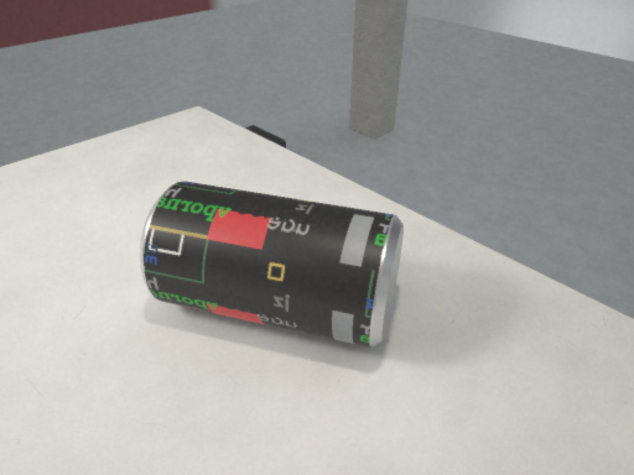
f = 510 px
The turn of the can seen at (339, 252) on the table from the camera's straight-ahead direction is 74°.
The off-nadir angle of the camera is 54°.
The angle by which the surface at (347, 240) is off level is 23°.
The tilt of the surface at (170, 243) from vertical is 38°.
